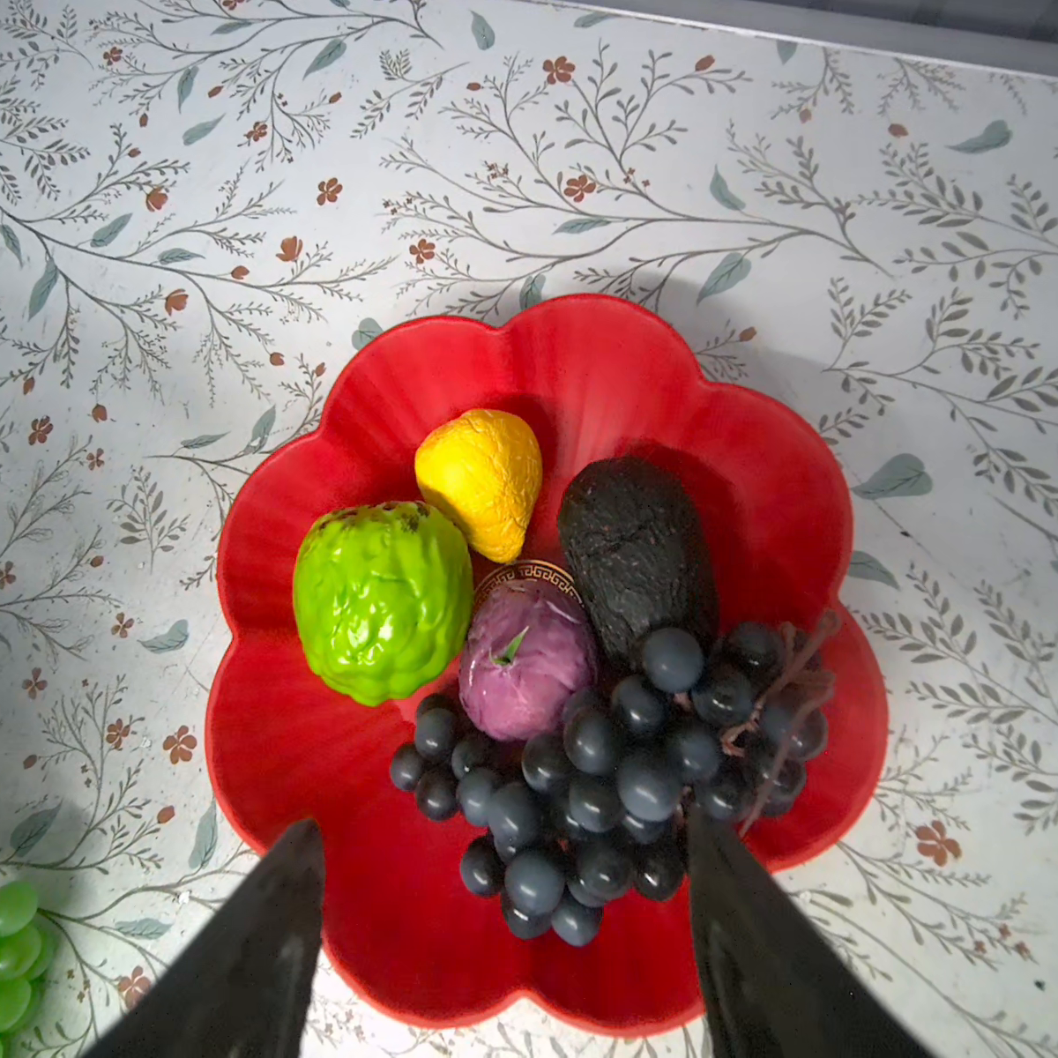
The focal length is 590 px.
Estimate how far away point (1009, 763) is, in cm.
22.5
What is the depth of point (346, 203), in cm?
34.2
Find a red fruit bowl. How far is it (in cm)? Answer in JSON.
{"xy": [584, 365], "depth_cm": 25.5}
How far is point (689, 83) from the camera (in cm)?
31.8
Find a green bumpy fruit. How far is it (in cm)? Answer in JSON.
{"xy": [384, 589], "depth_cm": 21.0}
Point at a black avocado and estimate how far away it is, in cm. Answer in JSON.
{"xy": [631, 534], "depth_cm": 21.6}
